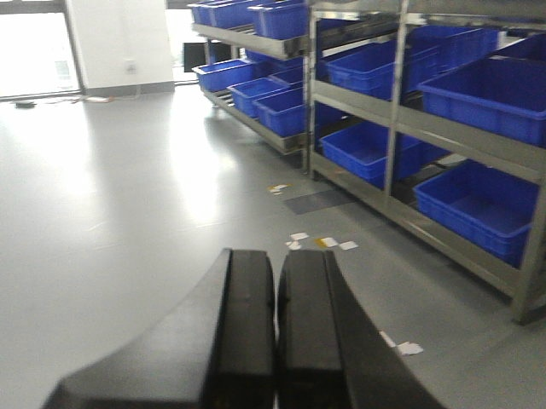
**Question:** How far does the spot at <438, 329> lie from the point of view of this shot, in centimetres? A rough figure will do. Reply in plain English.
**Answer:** Along the camera's viewing axis, the spot at <438, 329> is 136 cm out.

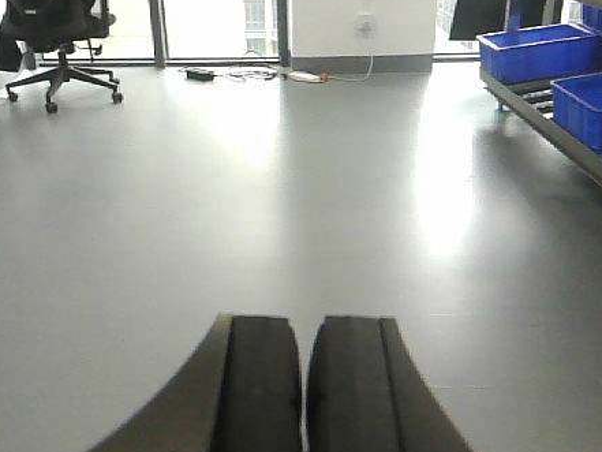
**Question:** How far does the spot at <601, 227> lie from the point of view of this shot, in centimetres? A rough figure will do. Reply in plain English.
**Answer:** Along the camera's viewing axis, the spot at <601, 227> is 225 cm out.

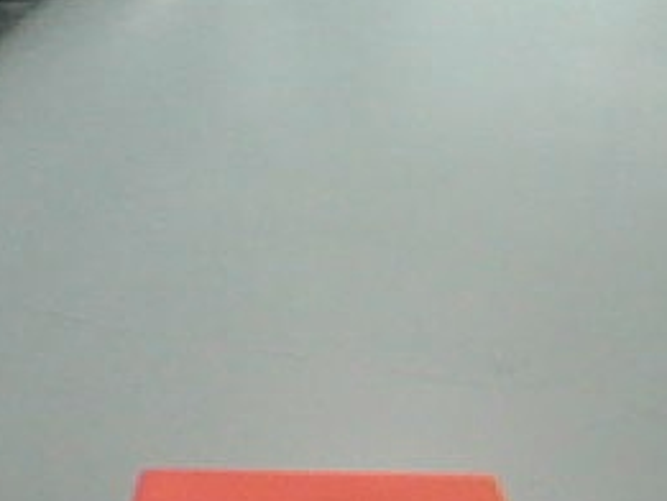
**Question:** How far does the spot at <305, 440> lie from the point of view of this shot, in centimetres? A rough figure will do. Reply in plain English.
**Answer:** Along the camera's viewing axis, the spot at <305, 440> is 161 cm out.

